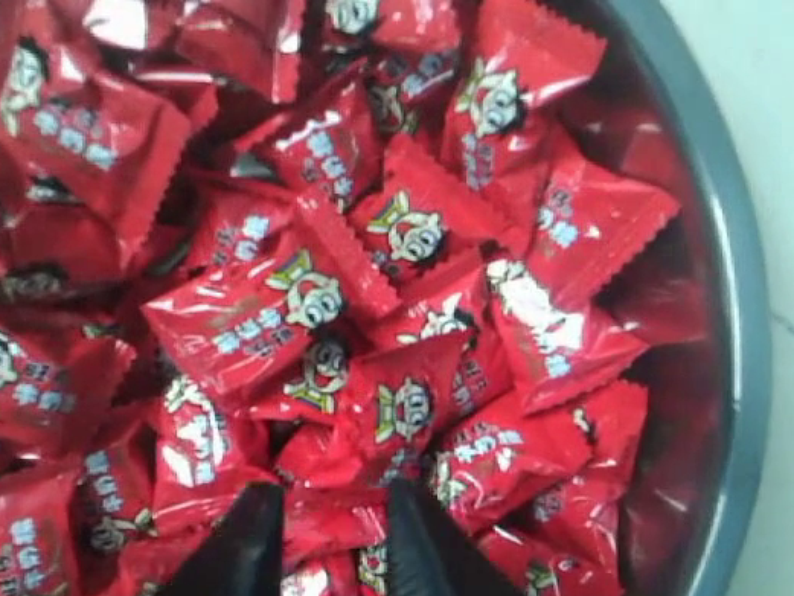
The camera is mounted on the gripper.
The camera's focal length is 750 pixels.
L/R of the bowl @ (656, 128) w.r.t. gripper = right
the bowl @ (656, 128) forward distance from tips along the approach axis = 0.04 m
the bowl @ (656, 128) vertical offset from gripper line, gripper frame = up 0.06 m
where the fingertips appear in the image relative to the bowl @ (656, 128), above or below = below
